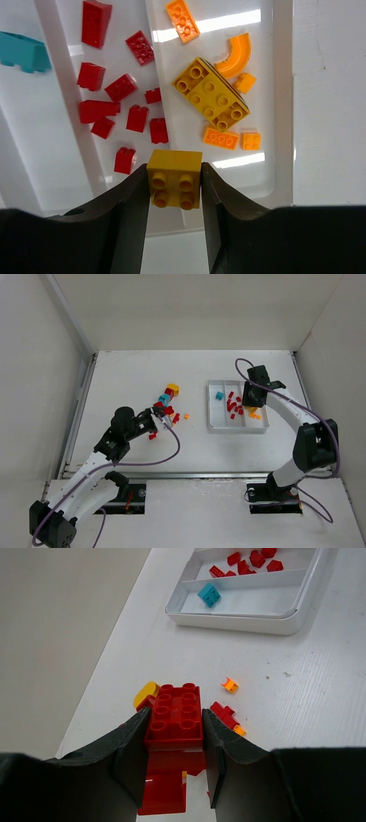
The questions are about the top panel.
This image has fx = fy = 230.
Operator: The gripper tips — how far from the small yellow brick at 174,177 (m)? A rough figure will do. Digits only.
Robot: 0.02
